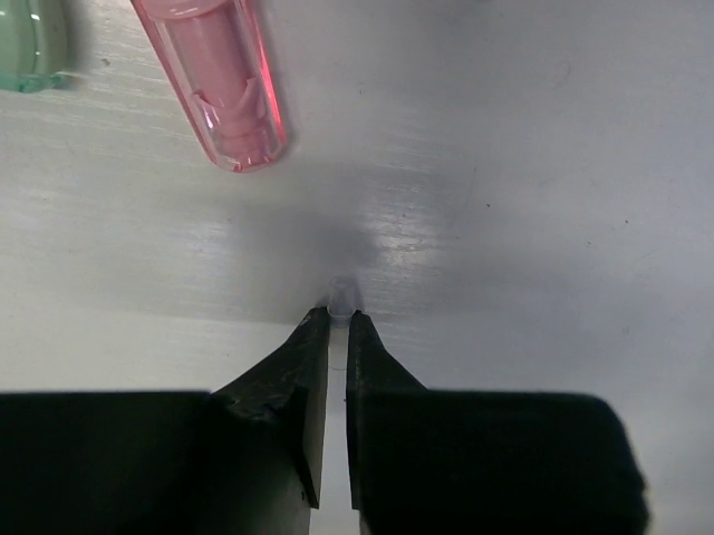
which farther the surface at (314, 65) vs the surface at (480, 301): The surface at (480, 301).
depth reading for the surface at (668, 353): 18 cm.
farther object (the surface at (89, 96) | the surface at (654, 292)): The surface at (654, 292).
